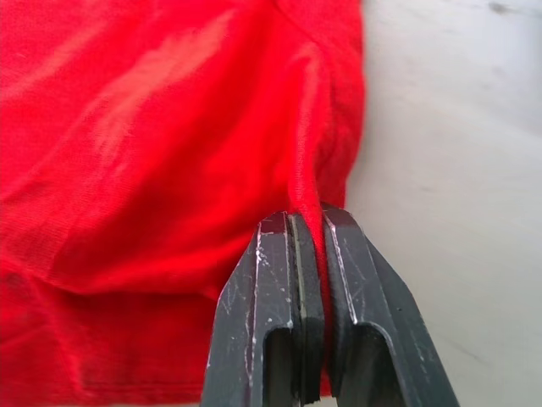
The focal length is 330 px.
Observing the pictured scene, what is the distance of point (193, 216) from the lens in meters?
0.092

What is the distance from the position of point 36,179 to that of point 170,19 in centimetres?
7.5

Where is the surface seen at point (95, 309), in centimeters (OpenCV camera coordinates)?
(-4.4, 2.6, 8.2)

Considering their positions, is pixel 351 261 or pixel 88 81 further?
pixel 88 81

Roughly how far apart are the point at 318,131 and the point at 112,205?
5.9cm

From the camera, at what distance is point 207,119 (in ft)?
0.337

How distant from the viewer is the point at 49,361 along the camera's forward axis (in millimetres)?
78

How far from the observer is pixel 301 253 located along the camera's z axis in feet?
0.226

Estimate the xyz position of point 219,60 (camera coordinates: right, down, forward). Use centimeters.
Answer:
(-1.7, -4.7, 10.9)

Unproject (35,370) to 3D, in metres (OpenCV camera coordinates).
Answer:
(-0.055, 0.040, 0.077)

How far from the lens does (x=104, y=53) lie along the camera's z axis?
119 millimetres

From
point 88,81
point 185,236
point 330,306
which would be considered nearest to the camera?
point 330,306

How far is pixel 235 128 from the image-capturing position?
106 millimetres

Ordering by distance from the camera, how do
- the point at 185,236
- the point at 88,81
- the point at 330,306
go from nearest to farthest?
the point at 330,306 → the point at 185,236 → the point at 88,81

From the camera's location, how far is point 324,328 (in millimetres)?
62

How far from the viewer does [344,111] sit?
0.110m

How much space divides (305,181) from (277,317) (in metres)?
0.039

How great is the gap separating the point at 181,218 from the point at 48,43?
90 millimetres

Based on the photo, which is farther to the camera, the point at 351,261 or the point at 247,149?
the point at 247,149

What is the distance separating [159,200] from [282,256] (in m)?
0.042

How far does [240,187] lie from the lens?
9.8 centimetres

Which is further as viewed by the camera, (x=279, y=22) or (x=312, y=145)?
(x=279, y=22)

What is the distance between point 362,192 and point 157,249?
0.225ft
